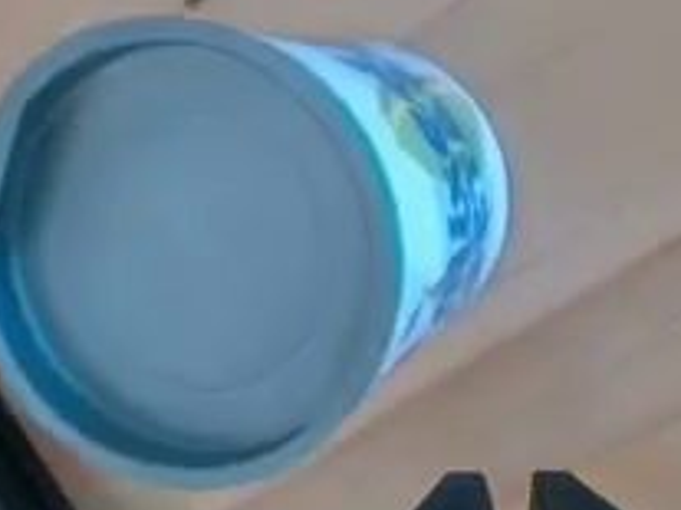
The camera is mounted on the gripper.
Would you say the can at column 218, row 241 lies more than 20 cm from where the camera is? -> No
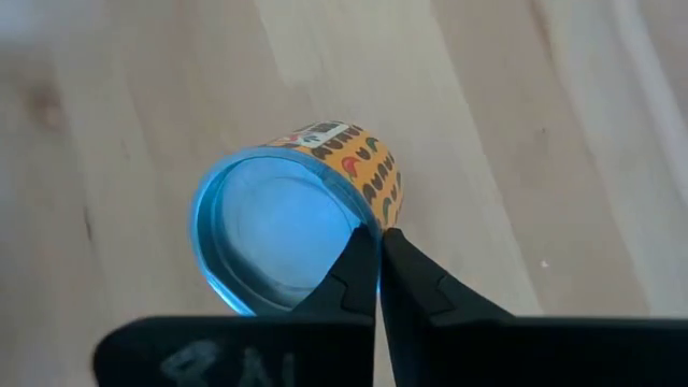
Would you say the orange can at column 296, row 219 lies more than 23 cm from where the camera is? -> No
